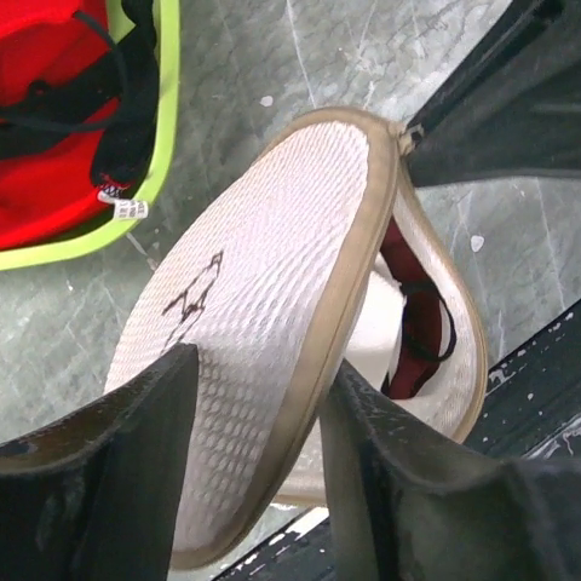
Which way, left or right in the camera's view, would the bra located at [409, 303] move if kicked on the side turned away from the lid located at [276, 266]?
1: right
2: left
2
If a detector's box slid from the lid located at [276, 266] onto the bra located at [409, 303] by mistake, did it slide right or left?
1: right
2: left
1
